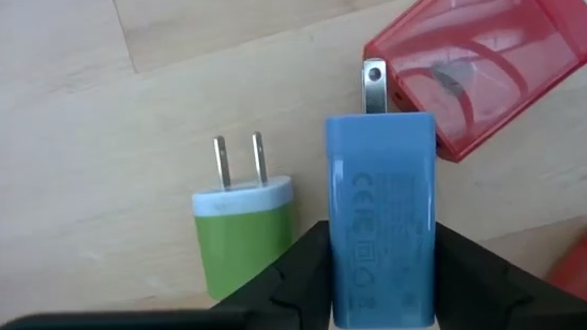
Prompt: Needed: the hand-frame displacement taking the fingertips to the red block near (x=485, y=55). I need it in metres. A rough figure will do.
Response: 0.03 m right, 0.05 m up and 0.00 m forward

